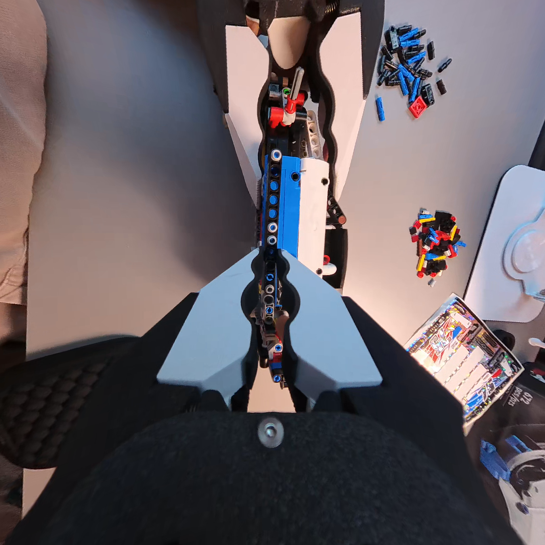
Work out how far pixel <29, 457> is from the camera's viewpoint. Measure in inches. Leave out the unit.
9.7

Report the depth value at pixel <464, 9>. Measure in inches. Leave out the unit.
10.2

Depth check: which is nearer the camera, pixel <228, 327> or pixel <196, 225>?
pixel <228, 327>

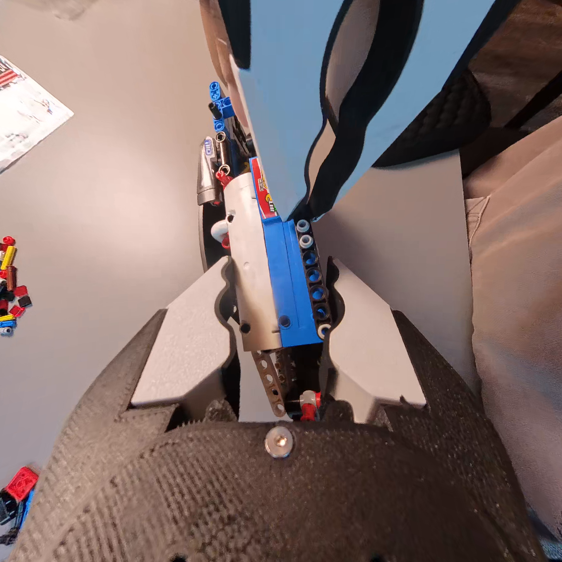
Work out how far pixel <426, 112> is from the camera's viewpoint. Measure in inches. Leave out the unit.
10.3

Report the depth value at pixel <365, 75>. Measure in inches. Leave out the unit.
2.9

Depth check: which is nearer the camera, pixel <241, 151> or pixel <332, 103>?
pixel <332, 103>

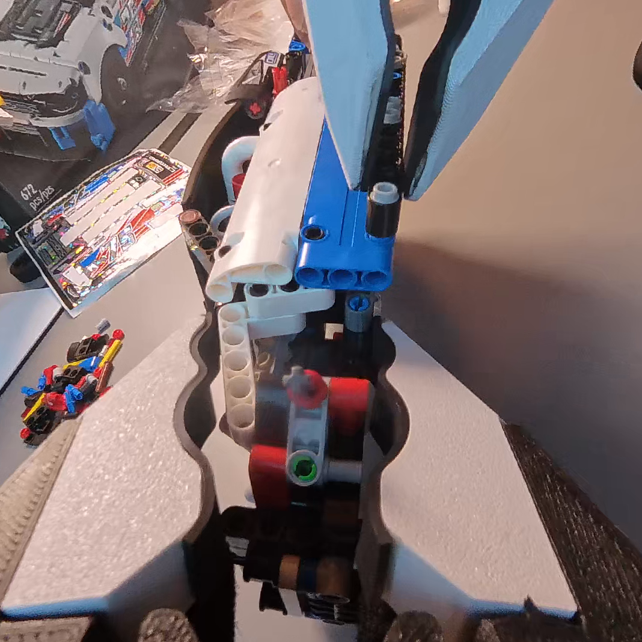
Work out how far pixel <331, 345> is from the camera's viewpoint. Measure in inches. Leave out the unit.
4.8

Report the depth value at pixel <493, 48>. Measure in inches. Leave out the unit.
4.0

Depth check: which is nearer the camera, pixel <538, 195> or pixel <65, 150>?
pixel <538, 195>

